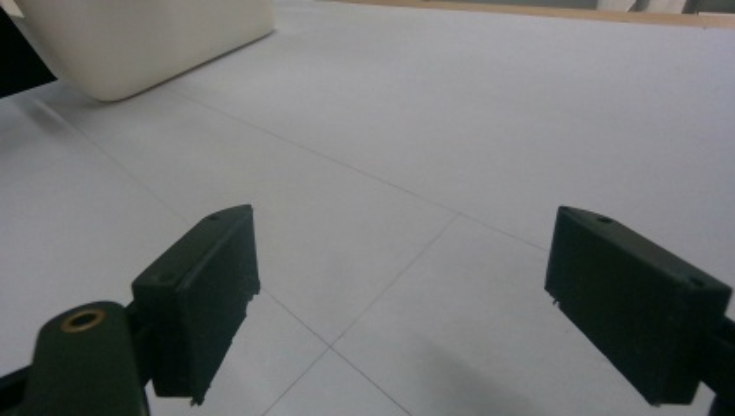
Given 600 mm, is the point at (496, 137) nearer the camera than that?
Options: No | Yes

Yes

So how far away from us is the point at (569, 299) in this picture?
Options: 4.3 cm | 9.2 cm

9.2 cm

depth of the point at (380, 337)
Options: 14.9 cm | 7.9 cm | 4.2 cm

14.9 cm

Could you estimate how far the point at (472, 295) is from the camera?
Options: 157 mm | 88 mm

157 mm

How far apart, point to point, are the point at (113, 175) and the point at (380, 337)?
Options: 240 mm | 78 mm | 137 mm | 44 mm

240 mm

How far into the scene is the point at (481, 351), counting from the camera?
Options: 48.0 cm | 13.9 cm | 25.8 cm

13.9 cm

